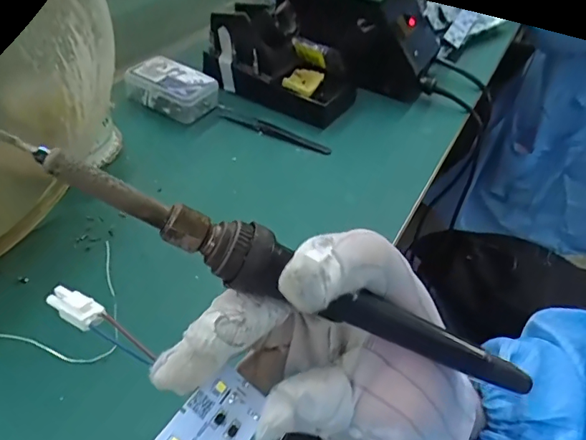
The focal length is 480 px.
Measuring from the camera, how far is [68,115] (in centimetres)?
35.6

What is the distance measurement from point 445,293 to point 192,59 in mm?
496

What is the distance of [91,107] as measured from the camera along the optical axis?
14.19 inches

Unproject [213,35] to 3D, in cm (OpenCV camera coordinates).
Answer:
(-9.0, -20.9, 54.9)

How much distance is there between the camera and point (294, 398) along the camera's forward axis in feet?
0.528

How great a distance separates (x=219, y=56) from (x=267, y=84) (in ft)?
0.236

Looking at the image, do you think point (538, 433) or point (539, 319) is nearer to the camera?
point (538, 433)

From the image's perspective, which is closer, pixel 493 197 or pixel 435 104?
pixel 435 104

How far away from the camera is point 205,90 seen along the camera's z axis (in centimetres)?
50.2

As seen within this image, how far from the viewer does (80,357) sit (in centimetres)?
29.0

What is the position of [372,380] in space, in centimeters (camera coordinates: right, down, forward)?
(2.9, 5.9, 17.9)

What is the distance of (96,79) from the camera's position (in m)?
0.347

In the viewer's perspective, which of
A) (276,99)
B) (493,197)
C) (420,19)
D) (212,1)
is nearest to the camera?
(276,99)

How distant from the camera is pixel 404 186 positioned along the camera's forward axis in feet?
1.854

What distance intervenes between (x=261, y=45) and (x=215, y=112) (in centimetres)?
8.8

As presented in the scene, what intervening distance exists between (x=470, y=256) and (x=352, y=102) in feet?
1.203

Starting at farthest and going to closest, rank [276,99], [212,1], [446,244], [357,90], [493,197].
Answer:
[493,197], [212,1], [446,244], [357,90], [276,99]

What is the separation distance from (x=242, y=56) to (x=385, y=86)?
0.182m

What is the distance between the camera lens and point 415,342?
0.590 ft

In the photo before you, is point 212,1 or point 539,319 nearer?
point 539,319

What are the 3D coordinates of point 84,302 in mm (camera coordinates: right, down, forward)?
(-84, 33, 195)

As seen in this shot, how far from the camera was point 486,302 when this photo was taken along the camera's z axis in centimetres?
73.5

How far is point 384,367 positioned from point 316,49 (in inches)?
17.88
